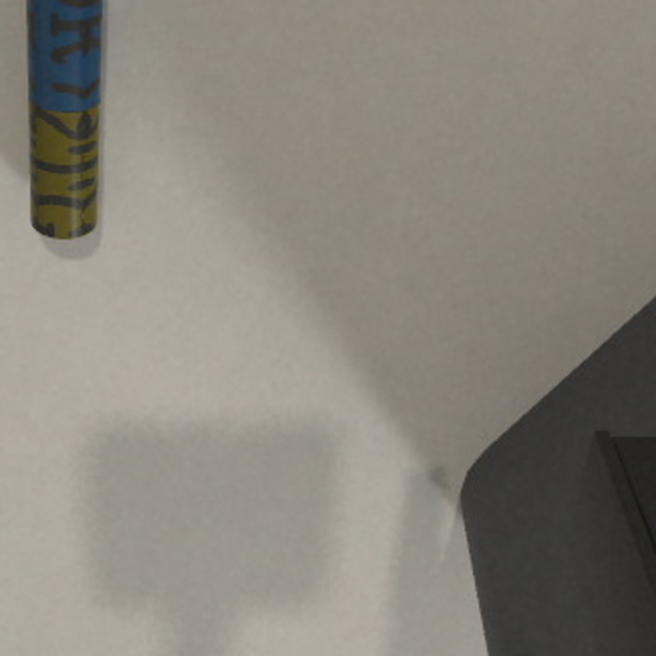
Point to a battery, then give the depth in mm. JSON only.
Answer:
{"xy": [63, 85], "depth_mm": 137}

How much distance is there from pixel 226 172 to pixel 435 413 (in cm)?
6.4

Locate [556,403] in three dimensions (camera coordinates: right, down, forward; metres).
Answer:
(0.041, 0.013, 0.186)

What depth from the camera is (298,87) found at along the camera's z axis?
15.0cm

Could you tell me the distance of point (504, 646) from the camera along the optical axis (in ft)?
0.560

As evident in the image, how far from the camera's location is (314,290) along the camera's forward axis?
0.570ft

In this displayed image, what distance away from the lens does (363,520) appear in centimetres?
21.0

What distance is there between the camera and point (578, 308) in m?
0.178

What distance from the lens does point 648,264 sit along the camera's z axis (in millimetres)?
172

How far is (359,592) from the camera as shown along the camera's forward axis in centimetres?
22.4

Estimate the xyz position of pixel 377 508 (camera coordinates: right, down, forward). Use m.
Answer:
(0.010, 0.036, 0.208)

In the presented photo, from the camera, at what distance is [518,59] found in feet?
0.487
